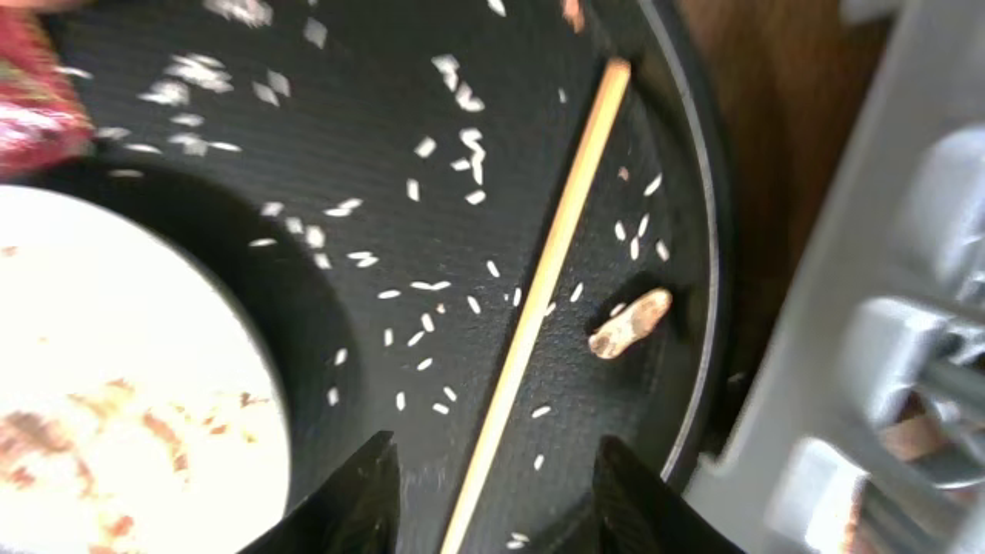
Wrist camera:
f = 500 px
Q1. how to center the jaws on the red crinkled wrapper? left or right, up or down, how much
Use m.
A1. left: 0.157 m and up: 0.045 m

Q2. Can you tell how far the red crinkled wrapper is from the camera? Use m.
A2. approx. 0.175 m

